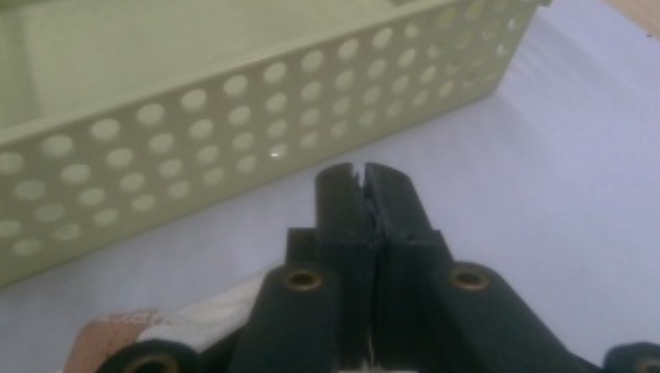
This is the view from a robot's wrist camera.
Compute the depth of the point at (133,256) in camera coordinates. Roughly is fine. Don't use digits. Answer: Two hundred millimetres.
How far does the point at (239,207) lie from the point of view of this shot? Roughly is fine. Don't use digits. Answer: Two hundred sixteen millimetres.
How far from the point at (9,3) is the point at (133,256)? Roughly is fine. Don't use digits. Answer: Two hundred four millimetres.
